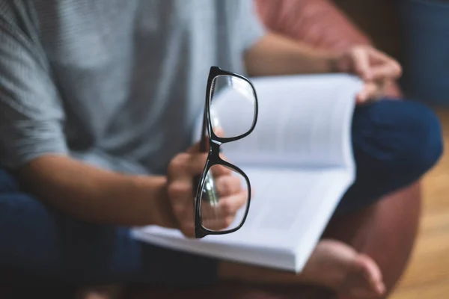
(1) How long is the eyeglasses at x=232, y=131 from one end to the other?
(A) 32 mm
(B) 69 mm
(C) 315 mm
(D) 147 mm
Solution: (D)
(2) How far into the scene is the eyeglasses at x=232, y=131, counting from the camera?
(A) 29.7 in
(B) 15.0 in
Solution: (A)
